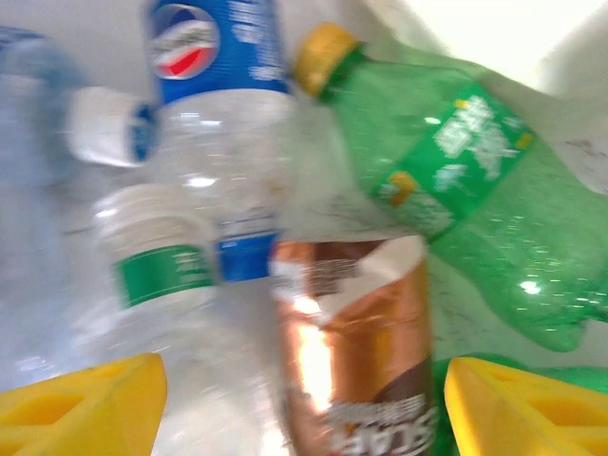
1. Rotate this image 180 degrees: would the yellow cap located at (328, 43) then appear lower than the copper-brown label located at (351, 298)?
Yes
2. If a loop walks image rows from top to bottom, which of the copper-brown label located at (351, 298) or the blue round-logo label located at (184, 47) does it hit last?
The copper-brown label
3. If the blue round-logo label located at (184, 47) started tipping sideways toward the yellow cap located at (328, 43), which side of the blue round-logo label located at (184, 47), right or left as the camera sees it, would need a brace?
Right
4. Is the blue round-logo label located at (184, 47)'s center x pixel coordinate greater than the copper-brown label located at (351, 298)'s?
No
